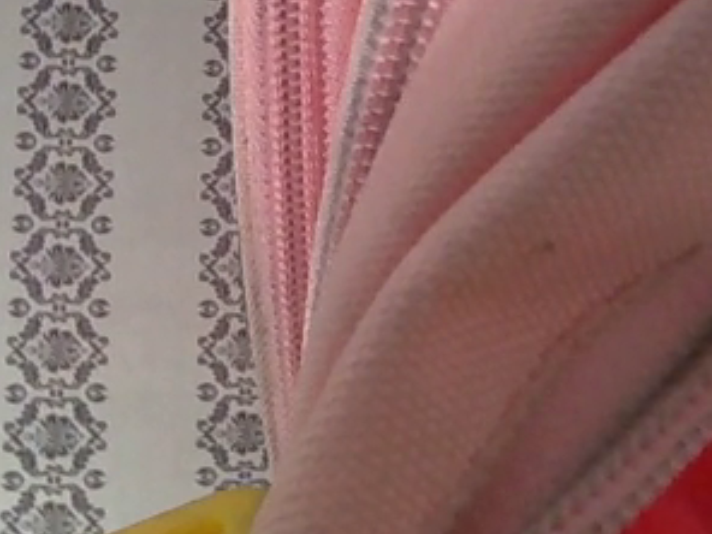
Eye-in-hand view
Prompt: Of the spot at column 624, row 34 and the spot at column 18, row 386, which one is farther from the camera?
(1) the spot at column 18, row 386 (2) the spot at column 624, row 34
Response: 1

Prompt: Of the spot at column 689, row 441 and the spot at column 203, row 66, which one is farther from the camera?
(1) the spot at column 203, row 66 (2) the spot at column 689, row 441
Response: 1

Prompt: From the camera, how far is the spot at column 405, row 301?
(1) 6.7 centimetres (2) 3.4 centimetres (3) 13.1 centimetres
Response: 1

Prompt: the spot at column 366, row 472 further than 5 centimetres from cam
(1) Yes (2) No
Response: 1

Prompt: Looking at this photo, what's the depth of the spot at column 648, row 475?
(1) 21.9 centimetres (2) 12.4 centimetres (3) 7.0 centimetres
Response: 3

